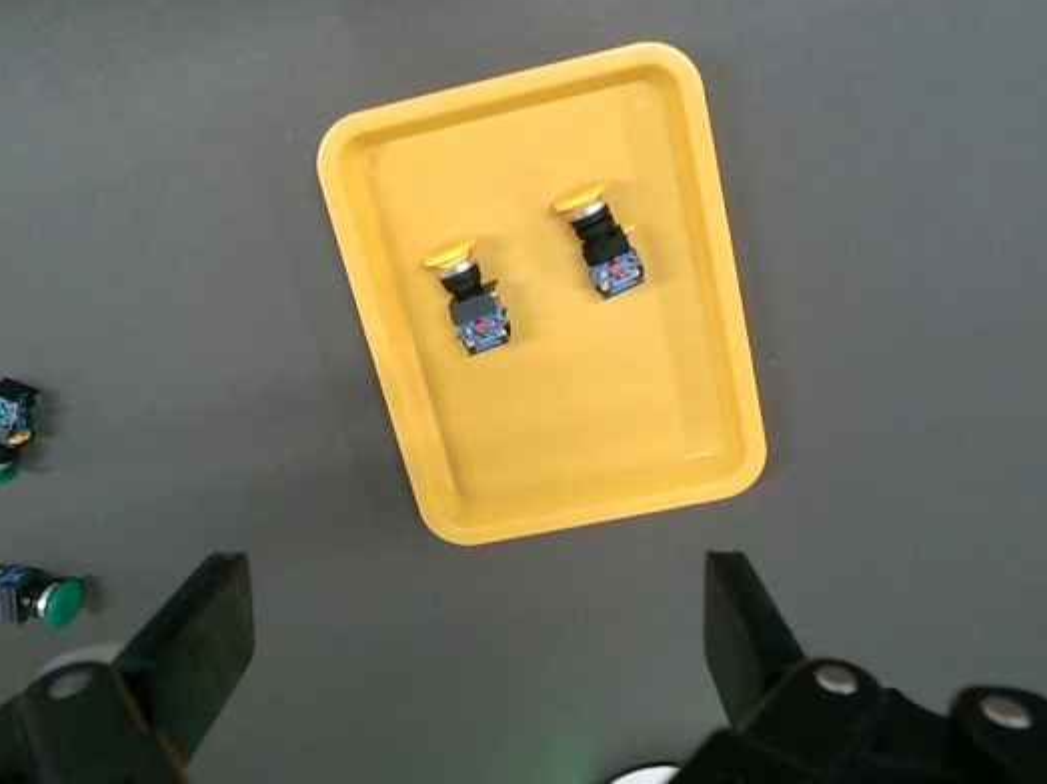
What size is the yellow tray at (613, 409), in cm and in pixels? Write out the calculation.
Actual size ≈ 33.0 cm
Opposite edges: (498, 79), (604, 519)
Apparent size = √((604 − 498)² + (519 − 79)²) = 453 px
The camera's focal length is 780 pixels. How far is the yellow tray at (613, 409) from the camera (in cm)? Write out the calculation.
Depth = focal length × actual size / apparent size = 780 × 33.0 / 453 = 56.8 cm
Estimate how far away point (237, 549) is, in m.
0.648
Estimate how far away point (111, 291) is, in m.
0.595
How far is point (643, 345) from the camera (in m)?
0.577
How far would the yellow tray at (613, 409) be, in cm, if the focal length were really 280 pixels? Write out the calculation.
Depth = focal length × actual size / apparent size = 280 × 33.0 / 453 = 20.4 cm
